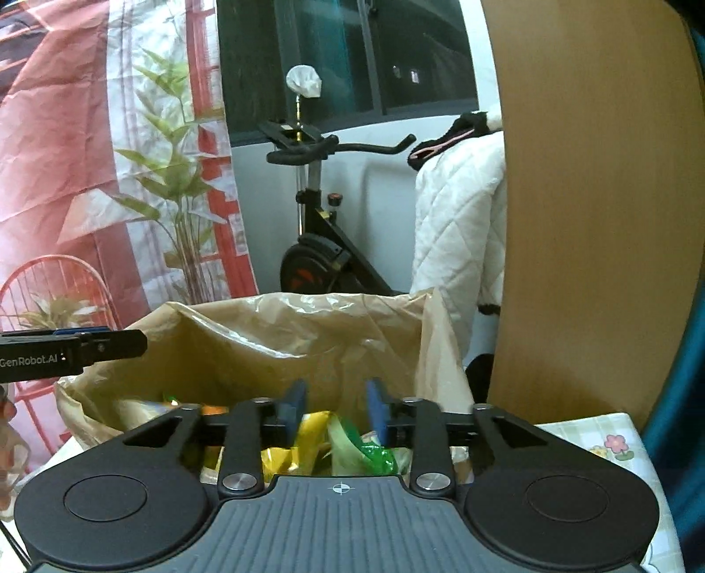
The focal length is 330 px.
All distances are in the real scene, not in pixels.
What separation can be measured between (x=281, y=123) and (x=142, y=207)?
685 mm

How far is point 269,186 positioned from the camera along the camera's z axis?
1.567m

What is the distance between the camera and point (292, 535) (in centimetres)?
4.3

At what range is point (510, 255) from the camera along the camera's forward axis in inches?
18.11

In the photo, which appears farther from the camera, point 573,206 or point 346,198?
point 346,198

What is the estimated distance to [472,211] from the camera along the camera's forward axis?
602 millimetres

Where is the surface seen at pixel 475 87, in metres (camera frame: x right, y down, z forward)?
(0.516, -0.852, 0.995)

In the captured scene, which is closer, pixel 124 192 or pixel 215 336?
pixel 215 336

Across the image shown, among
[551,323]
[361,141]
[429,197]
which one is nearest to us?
[551,323]

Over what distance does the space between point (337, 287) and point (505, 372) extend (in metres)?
0.833

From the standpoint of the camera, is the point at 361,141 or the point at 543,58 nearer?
the point at 543,58

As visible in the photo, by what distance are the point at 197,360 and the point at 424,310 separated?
258mm

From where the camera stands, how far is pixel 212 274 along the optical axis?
1073mm

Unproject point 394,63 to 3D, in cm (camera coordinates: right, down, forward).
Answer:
(23.7, -110.9, 119.4)

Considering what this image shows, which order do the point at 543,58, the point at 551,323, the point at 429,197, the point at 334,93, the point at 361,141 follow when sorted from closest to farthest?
the point at 543,58 → the point at 551,323 → the point at 429,197 → the point at 361,141 → the point at 334,93

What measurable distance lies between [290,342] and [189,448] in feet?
0.841

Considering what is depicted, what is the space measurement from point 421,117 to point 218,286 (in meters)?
0.972

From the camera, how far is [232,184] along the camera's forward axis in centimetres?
104.9

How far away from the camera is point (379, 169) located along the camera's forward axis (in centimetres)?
133.1

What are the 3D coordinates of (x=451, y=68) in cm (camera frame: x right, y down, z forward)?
(43.9, -96.1, 102.5)

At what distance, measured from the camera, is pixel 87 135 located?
0.644 metres

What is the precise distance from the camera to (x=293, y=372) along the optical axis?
1.085 feet

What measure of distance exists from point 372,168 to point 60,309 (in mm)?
1315
